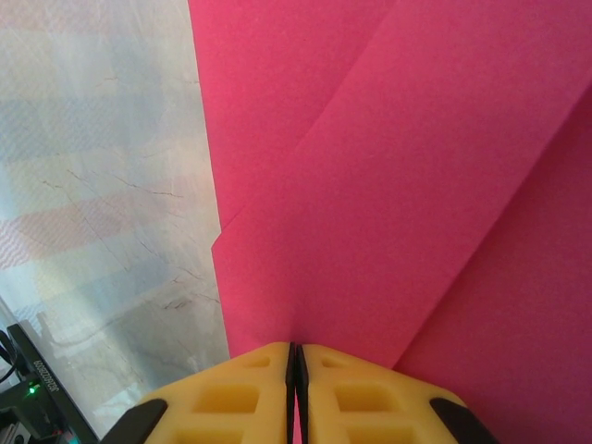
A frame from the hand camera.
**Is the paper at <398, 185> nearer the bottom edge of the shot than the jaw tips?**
no

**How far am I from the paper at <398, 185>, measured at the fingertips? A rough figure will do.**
5 cm

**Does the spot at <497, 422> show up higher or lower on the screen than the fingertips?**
lower

